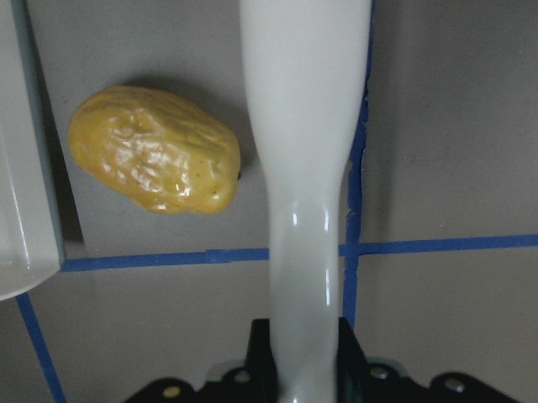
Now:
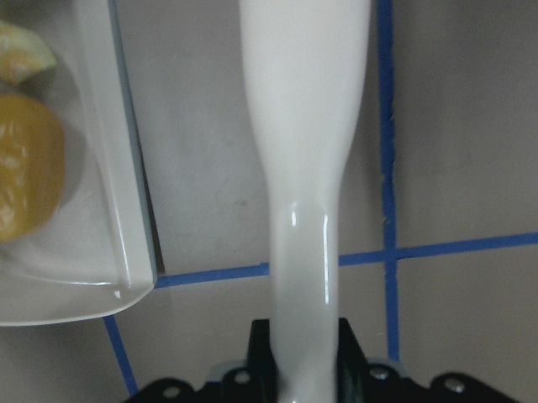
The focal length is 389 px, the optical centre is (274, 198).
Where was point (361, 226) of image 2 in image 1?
hidden
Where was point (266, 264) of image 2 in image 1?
[214, 251]
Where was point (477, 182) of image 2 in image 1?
[454, 178]
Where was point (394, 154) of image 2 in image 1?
[368, 138]
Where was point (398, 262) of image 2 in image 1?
[359, 258]
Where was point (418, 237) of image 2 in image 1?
[383, 233]
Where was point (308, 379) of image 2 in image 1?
moved
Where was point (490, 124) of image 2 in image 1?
[477, 114]
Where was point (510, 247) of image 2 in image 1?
[479, 250]
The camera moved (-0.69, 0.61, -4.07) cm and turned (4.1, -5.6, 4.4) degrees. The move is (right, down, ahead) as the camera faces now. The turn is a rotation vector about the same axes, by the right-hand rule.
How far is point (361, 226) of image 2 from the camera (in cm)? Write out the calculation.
In image 1: hidden, so can't triangulate
Estimated depth: about 29.4 cm
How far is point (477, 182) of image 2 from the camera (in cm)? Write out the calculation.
In image 1: (454, 178)
Lens distortion: small
Without the rotation = (454, 178) rotated by (-4.1, 5.6, -4.4) degrees = (501, 190)
Disparity in x = 501 - 477 = 24 px
Pixels from centre = 501 - 274 = 227 px
Depth = (focal length * move right - pixels from centre * move ahead) / disparity = (389 * (-0.69) - 227 * (-4.07)) / 24 = (-268.41 - (-923.89)) / 24 = 655.48 / 24 = 27.3 cm
